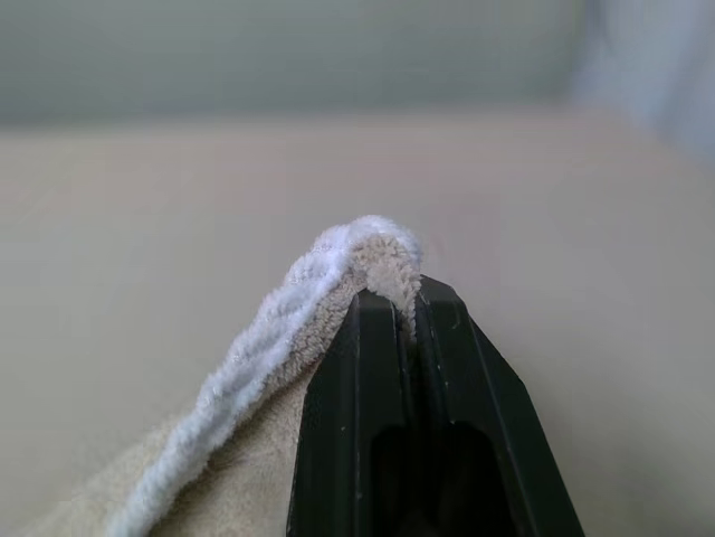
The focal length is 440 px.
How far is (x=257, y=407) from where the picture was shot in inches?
3.44

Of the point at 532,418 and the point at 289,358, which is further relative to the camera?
the point at 289,358

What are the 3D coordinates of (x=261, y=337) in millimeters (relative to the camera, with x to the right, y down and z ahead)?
(-19, 15, 92)

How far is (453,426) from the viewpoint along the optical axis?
0.061 metres

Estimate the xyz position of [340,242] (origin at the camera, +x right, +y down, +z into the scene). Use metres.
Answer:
(-0.003, -0.006, 0.099)

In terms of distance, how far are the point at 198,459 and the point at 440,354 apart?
48mm

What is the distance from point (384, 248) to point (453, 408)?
0.040 m

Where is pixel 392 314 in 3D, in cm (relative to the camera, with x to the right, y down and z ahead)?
(0.8, 0.9, 8.0)

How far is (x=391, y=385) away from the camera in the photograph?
66 millimetres

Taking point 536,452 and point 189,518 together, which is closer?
point 536,452

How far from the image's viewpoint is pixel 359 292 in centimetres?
8.9

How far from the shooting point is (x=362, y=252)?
0.094 meters

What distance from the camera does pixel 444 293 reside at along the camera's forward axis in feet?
0.270

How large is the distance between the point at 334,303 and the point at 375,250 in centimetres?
1.4

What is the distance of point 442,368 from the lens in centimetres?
6.7

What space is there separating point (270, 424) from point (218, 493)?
15 mm

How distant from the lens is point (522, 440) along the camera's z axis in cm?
6.0

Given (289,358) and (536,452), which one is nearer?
(536,452)

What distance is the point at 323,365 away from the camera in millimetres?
74

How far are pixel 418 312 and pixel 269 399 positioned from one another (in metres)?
0.035
